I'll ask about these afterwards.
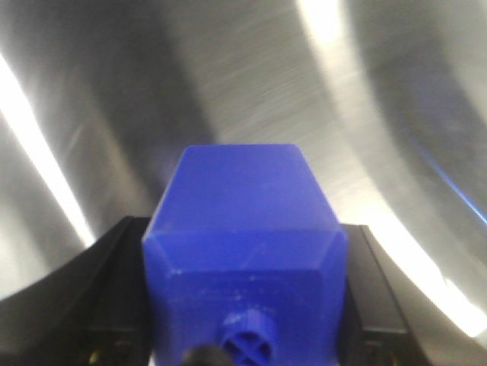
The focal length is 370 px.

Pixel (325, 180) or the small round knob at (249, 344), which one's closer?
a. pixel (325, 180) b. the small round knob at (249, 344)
b
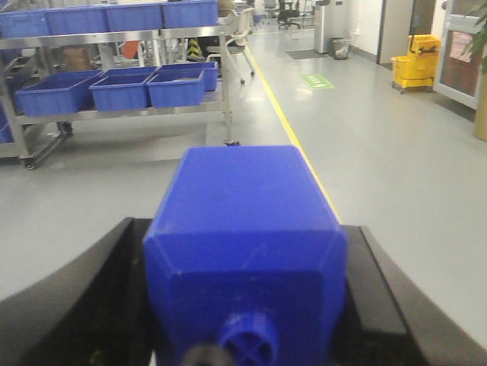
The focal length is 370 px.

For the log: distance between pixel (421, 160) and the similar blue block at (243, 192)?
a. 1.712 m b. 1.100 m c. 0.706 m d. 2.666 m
d
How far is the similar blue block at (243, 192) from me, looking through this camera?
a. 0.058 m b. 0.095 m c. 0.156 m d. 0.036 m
b
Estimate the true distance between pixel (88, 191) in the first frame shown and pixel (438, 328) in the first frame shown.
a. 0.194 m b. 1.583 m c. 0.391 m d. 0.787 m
a
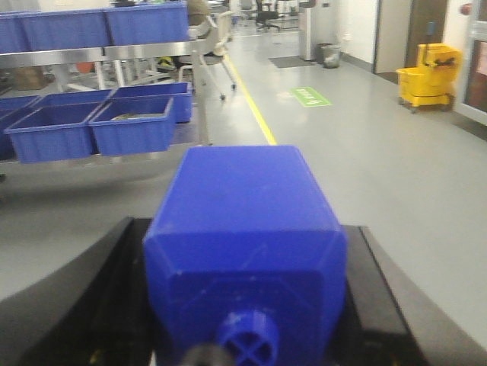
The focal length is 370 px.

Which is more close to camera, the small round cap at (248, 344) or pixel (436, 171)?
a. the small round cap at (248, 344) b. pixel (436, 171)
a
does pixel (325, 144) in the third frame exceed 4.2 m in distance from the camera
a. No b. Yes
a
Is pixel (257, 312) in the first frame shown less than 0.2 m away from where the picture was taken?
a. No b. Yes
b
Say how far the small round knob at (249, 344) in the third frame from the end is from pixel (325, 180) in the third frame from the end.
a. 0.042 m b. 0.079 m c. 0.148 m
c
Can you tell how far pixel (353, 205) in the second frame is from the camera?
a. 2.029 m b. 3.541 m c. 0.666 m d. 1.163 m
a
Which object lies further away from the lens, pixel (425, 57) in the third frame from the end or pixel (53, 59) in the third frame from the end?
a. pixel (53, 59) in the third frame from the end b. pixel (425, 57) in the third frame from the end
b
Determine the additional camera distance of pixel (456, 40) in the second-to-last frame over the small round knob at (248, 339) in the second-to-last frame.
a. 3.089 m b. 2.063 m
a
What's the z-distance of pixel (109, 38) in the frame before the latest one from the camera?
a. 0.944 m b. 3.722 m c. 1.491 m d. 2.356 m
d
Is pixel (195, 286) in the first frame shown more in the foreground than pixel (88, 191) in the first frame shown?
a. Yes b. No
a
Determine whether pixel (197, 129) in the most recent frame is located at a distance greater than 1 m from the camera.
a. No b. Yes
b
